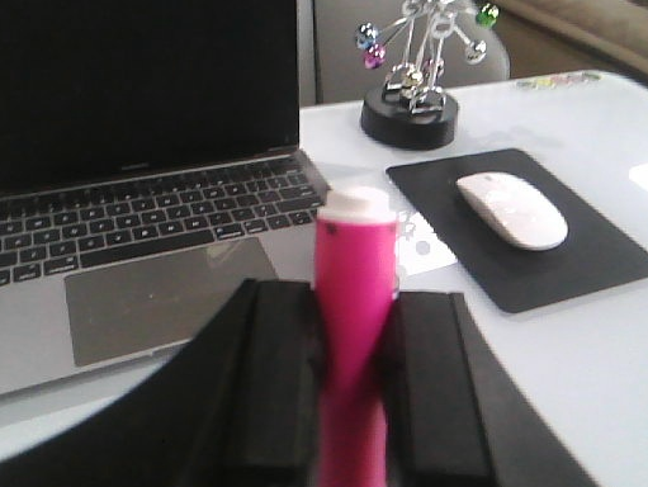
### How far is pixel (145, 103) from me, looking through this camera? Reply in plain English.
The camera is separated from pixel (145, 103) by 53.0cm.

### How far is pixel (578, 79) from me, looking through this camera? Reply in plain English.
The camera is separated from pixel (578, 79) by 82.9cm.

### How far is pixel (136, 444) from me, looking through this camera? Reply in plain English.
The camera is separated from pixel (136, 444) by 7.2cm.

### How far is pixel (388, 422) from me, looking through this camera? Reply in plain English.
The camera is separated from pixel (388, 422) by 10.3cm.

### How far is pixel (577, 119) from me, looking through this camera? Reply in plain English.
The camera is separated from pixel (577, 119) by 72.7cm.

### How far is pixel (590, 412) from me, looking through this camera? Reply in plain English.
The camera is separated from pixel (590, 412) by 39.1cm.

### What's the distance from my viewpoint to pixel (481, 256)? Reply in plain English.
From the lens, pixel (481, 256) is about 50.2cm away.

